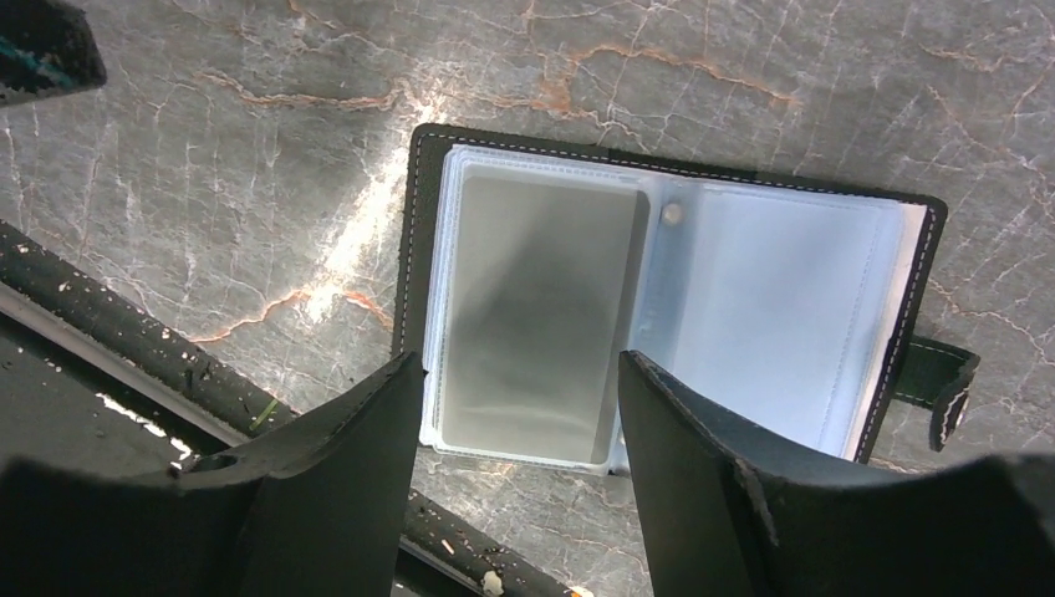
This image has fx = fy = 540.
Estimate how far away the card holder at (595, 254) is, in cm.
17.0
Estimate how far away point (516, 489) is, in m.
0.188
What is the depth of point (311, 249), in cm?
17.2
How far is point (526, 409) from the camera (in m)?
0.173
